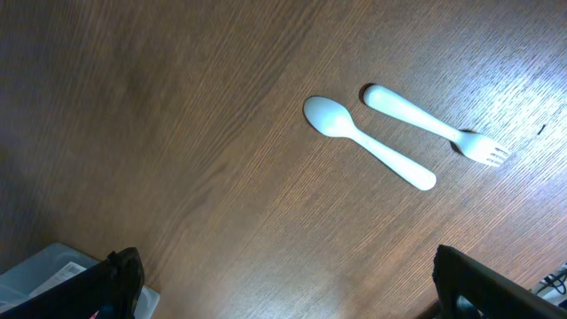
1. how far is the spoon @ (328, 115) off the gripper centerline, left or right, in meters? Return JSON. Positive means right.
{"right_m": 0.045}
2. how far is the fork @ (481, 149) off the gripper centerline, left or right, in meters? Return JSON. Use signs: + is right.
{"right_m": 0.194}
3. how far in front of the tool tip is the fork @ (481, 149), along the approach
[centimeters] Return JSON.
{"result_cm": 18.6}
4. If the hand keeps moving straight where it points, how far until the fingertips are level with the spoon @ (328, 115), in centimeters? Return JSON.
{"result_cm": 20.3}
